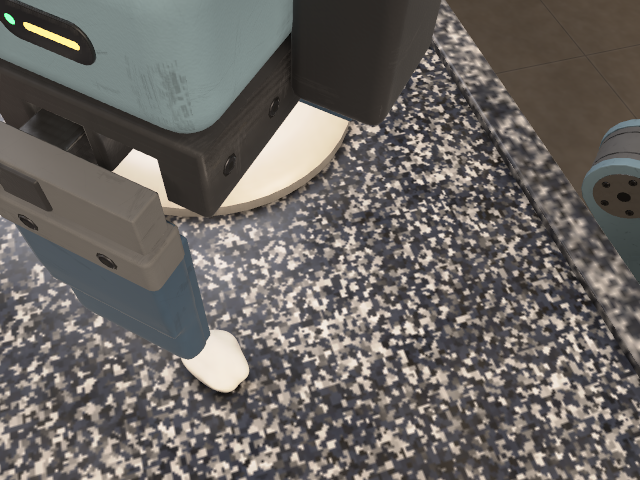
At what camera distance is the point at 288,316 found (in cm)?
32.8

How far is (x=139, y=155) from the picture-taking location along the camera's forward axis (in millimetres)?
363

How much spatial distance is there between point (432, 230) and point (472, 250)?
2.6 centimetres

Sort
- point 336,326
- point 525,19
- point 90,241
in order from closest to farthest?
point 90,241
point 336,326
point 525,19

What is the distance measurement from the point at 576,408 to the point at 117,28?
0.296 meters

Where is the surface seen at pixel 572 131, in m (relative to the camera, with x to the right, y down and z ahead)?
(0.690, -0.297, 1.661)

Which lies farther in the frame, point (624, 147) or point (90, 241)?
point (624, 147)

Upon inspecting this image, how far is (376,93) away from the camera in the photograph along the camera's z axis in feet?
0.389

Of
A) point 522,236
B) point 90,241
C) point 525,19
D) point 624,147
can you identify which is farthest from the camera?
point 525,19

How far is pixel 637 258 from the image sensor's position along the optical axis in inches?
40.58

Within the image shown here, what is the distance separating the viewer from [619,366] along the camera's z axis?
1.058 feet

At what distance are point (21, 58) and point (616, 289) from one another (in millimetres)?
326

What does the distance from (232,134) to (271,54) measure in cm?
1.7

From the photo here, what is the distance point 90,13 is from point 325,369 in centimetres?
24.9

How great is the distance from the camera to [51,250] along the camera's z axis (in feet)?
0.454

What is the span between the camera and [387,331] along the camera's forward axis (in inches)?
12.85

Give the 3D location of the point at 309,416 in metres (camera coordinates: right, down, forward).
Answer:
(-0.005, 0.087, 0.300)

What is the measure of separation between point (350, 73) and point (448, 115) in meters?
0.314

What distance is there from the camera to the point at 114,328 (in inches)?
12.57

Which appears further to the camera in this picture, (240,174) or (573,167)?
(573,167)

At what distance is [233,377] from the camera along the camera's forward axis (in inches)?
11.85

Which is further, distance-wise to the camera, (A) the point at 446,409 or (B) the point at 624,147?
(B) the point at 624,147

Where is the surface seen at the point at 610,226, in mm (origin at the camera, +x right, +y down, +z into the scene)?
(485, -23, 1014)
